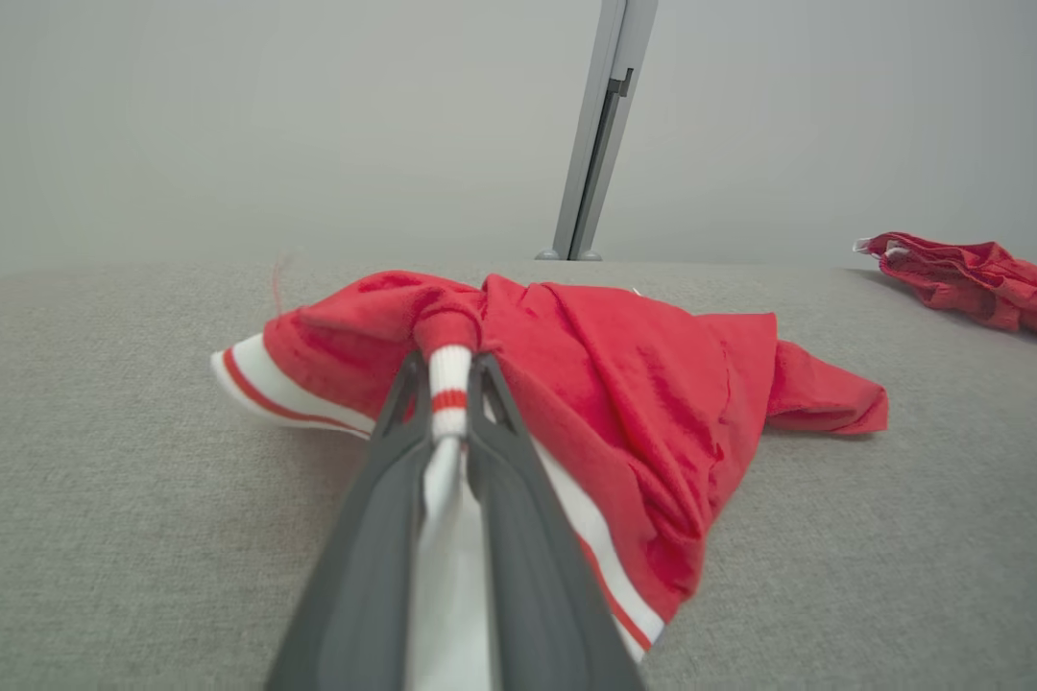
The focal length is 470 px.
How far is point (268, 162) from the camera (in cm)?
63.9
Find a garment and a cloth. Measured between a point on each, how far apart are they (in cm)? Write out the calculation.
Garment: pixel (652, 387), depth ≈ 19.5 cm
Cloth: pixel (968, 279), depth ≈ 39.1 cm
Gap across the image ≈ 36.7 cm
Depth gap = 39.1 - 19.5 = 19.6 cm
Distance = √(gap across the image² + depth gap²) = √(36.7² + 19.6²) = 41.6 cm
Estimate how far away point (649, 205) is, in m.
0.728
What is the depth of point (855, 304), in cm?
38.9
